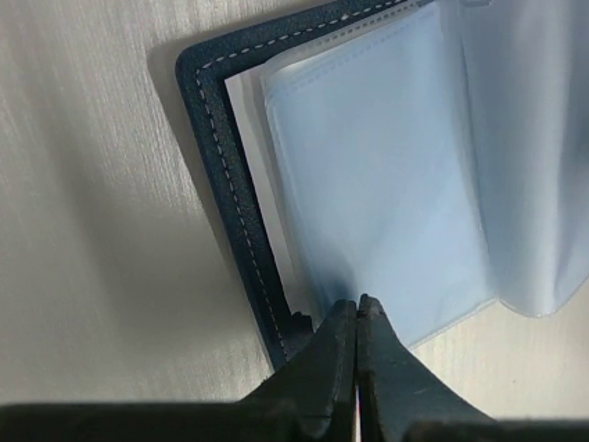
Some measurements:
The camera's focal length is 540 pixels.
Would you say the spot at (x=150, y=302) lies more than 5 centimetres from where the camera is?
yes
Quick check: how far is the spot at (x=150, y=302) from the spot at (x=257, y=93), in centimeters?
5.1
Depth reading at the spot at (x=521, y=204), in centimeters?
15.4
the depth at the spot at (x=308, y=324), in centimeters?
14.2
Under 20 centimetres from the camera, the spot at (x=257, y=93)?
yes
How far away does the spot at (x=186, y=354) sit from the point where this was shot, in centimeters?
13.0
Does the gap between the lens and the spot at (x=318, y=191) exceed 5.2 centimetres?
yes
